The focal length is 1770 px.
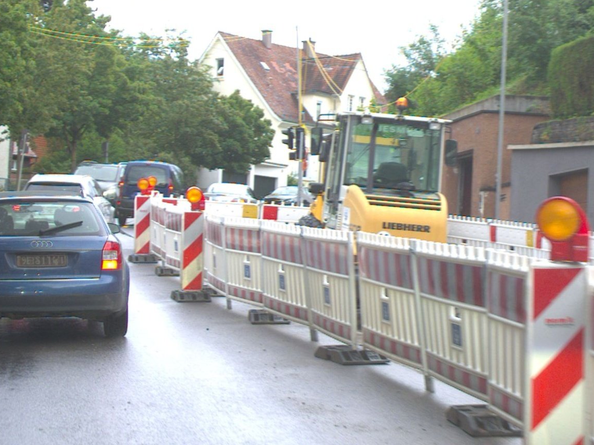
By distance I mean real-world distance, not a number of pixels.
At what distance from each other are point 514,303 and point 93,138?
63.5 meters

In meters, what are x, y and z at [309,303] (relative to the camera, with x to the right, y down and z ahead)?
(0.13, 0.80, 17.75)

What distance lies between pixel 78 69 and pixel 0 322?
4866 centimetres

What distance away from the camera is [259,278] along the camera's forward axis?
66.9 feet

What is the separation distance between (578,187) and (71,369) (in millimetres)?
20557

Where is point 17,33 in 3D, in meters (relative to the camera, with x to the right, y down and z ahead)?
(-7.75, -5.20, 49.04)

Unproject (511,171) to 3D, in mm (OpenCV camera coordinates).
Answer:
(4585, -1081, 37988)

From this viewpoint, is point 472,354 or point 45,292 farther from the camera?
point 45,292

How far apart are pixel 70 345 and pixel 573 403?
914 cm

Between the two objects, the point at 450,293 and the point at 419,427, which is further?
the point at 450,293

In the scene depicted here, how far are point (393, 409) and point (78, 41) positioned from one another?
5525 cm

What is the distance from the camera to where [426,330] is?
1323 cm

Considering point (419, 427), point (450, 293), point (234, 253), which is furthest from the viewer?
point (234, 253)

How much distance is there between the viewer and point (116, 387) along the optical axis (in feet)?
43.9

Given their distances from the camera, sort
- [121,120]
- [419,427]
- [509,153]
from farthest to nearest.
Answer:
[121,120], [509,153], [419,427]

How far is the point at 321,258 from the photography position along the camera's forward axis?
17.0 meters

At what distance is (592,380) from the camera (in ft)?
26.2

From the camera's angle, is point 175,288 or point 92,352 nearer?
point 92,352

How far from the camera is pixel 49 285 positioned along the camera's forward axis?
15954 mm

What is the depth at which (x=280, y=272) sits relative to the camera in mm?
18984

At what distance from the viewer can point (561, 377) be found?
26.1 feet

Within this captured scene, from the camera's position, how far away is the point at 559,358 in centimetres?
796

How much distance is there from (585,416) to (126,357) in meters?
7.84
